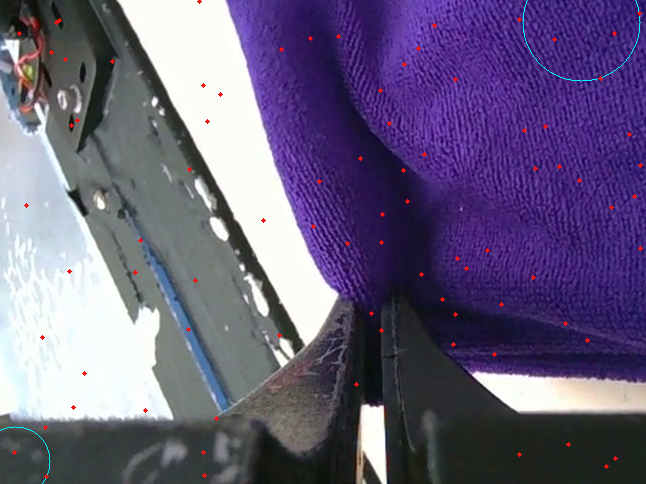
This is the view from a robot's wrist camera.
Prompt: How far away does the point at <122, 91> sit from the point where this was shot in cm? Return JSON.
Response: {"answer_cm": 28.8}

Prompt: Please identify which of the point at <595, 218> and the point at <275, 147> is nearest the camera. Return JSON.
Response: {"answer": "point at <595, 218>"}

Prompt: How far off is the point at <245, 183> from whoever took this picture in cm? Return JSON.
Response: {"answer_cm": 22.6}

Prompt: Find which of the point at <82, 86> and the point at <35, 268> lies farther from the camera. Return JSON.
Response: {"answer": "point at <35, 268>"}

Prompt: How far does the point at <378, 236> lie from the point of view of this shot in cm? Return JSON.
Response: {"answer_cm": 13.4}

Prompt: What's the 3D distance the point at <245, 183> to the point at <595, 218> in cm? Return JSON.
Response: {"answer_cm": 14.2}

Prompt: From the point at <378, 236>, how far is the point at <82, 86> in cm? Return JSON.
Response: {"answer_cm": 21.8}

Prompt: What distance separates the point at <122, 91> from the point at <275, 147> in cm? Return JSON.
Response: {"answer_cm": 17.3}

